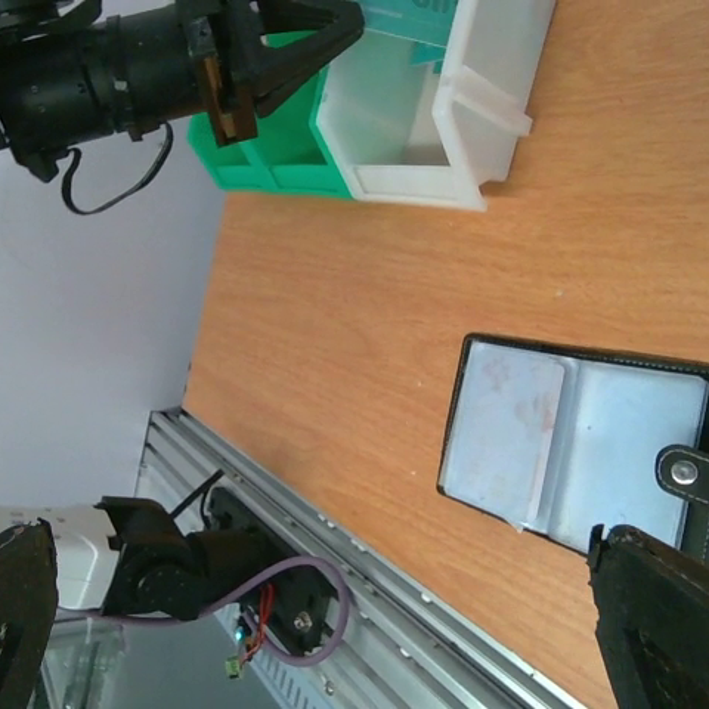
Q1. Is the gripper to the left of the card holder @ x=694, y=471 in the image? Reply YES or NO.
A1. YES.

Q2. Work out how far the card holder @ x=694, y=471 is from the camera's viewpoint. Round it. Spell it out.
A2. Nine inches.

